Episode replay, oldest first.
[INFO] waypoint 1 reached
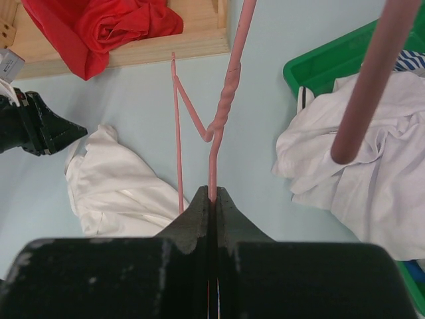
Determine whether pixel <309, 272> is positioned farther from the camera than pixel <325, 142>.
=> No.
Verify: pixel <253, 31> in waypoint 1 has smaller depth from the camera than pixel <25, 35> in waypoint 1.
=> Yes.
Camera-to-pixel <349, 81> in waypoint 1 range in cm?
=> 34.8 centimetres.
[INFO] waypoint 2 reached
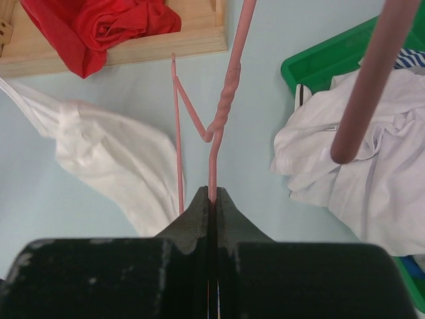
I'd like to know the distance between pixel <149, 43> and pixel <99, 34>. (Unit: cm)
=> 9.1 centimetres.
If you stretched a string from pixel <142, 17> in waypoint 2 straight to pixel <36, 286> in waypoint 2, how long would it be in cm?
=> 51.5 centimetres.
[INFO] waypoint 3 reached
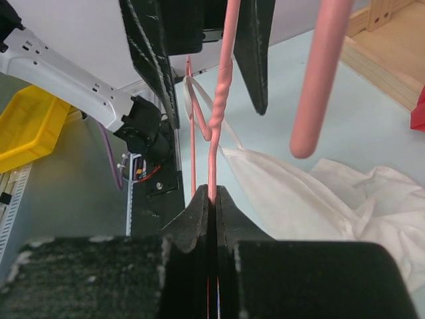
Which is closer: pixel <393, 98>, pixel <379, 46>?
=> Pixel <393, 98>.
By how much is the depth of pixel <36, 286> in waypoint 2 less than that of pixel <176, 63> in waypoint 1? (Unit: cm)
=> 47.9 centimetres.
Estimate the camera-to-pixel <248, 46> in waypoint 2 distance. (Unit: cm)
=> 48.3 centimetres.
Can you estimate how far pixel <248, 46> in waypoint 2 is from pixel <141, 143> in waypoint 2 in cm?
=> 26.7 centimetres.
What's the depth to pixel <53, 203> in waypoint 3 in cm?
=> 62.9 centimetres.
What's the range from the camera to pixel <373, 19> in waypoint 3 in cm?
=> 54.8 centimetres.
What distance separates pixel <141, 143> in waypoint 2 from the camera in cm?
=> 46.0 centimetres.
